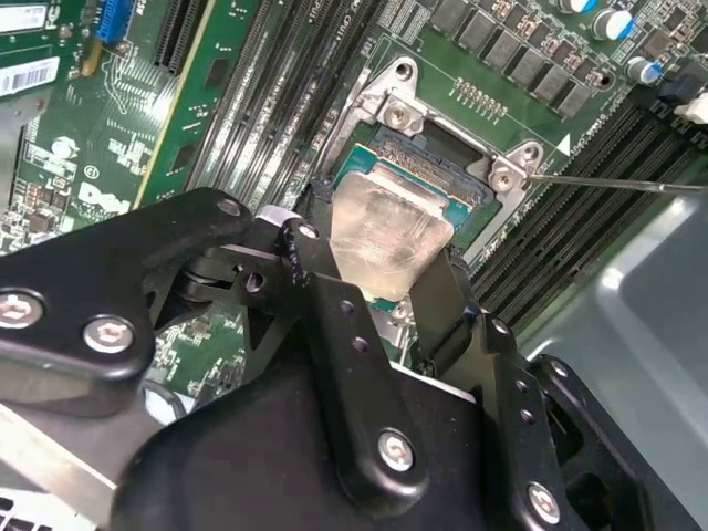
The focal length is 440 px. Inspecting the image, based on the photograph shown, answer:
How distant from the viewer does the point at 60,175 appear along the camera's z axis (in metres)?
0.164

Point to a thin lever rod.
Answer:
[620,184]

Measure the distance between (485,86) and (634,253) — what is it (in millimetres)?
97

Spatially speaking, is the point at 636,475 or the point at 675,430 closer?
the point at 636,475

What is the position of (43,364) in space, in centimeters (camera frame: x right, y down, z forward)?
(-3.8, 1.2, 5.3)

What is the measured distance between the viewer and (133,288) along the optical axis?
0.069 metres

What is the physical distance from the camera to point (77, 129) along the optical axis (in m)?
0.155

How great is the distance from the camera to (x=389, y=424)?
6.6 centimetres

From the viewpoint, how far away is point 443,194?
0.468 ft

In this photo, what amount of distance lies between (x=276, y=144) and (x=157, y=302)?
0.086 meters

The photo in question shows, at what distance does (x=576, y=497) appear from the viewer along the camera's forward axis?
9.3 centimetres

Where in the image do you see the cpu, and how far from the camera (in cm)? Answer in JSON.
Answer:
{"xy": [391, 221], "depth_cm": 14.3}

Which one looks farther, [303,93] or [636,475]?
[303,93]

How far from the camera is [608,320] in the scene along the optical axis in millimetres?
178

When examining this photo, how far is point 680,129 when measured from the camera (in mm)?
144

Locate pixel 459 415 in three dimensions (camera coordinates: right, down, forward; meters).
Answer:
(0.021, 0.030, 0.085)

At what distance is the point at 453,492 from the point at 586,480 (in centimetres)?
4.4

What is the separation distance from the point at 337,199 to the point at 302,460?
0.091m

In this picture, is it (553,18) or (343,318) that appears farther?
(553,18)
